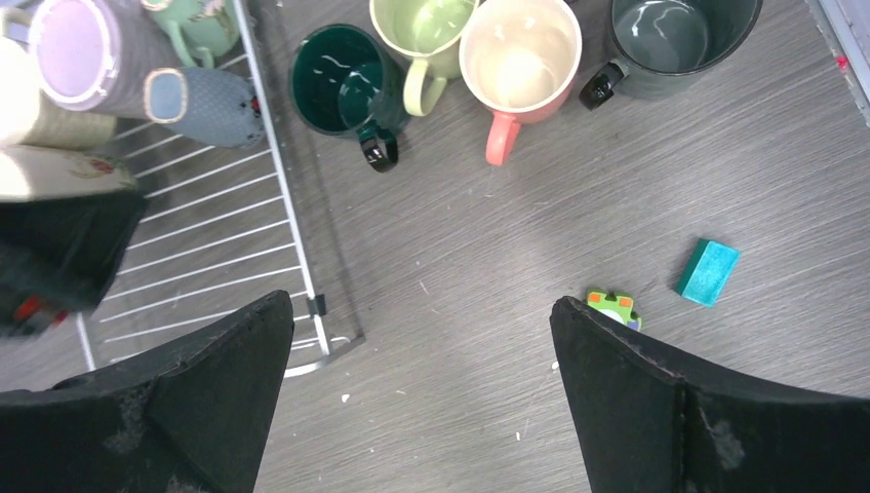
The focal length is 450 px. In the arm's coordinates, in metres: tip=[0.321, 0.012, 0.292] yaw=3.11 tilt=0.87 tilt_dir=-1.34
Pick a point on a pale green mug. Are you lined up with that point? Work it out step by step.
Pale green mug: at (418, 25)
Going straight down, the gripper lands at: (512, 259)
Error right in the picture ≈ -0.087 m
Error up in the picture ≈ 0.218 m
Picture right, in the arm's axes = (cos(yaw), sin(yaw)) = (cos(3.11), sin(3.11)) = (-1.000, 0.032)
Picture up, in the arm's axes = (-sin(yaw), cos(yaw)) = (-0.032, -1.000)
Move = error right × picture right + error up × picture up = -0.087 × (-1.000, 0.032) + 0.218 × (-0.032, -1.000) = (0.080, -0.221) m
Target = tip + move = (0.321, 0.012) + (0.080, -0.221) = (0.401, -0.209) m
Distance to move = √(0.080² + (-0.221)²) = 0.235 m
Lined up (within 0.02 m)? 0.235 ≥ 0.02, so no
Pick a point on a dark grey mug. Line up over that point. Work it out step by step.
Dark grey mug: at (675, 36)
Going straight down, the gripper lands at: (512, 259)
Error right in the picture ≈ 0.131 m
Error up in the picture ≈ 0.184 m
Picture right, in the arm's axes = (cos(yaw), sin(yaw)) = (cos(3.11), sin(3.11)) = (-1.000, 0.032)
Picture up, in the arm's axes = (-sin(yaw), cos(yaw)) = (-0.032, -1.000)
Move = error right × picture right + error up × picture up = 0.131 × (-1.000, 0.032) + 0.184 × (-0.032, -1.000) = (-0.137, -0.180) m
Target = tip + move = (0.321, 0.012) + (-0.137, -0.180) = (0.184, -0.168) m
Distance to move = √((-0.137)² + (-0.180)²) = 0.226 m
Already lined up (within 0.02 m)? 0.226 ≥ 0.02, so no
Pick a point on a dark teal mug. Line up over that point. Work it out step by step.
Dark teal mug: at (346, 74)
Going straight down, the gripper lands at: (512, 259)
Error right in the picture ≈ -0.154 m
Error up in the picture ≈ 0.174 m
Picture right, in the arm's axes = (cos(yaw), sin(yaw)) = (cos(3.11), sin(3.11)) = (-1.000, 0.032)
Picture up, in the arm's axes = (-sin(yaw), cos(yaw)) = (-0.032, -1.000)
Move = error right × picture right + error up × picture up = -0.154 × (-1.000, 0.032) + 0.174 × (-0.032, -1.000) = (0.148, -0.179) m
Target = tip + move = (0.321, 0.012) + (0.148, -0.179) = (0.469, -0.167) m
Distance to move = √(0.148² + (-0.179)²) = 0.232 m
Already lined up (within 0.02 m)? 0.232 ≥ 0.02, so no
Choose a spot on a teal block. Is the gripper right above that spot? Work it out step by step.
Teal block: at (711, 264)
Going straight down, the gripper lands at: (512, 259)
Error right in the picture ≈ 0.159 m
Error up in the picture ≈ 0.000 m
Picture right, in the arm's axes = (cos(yaw), sin(yaw)) = (cos(3.11), sin(3.11)) = (-1.000, 0.032)
Picture up, in the arm's axes = (-sin(yaw), cos(yaw)) = (-0.032, -1.000)
Move = error right × picture right + error up × picture up = 0.159 × (-1.000, 0.032) + 0.000 × (-0.032, -1.000) = (-0.159, 0.005) m
Target = tip + move = (0.321, 0.012) + (-0.159, 0.005) = (0.162, 0.017) m
Distance to move = √((-0.159)² + 0.005²) = 0.159 m
Lined up (within 0.02 m)? 0.159 ≥ 0.02, so no
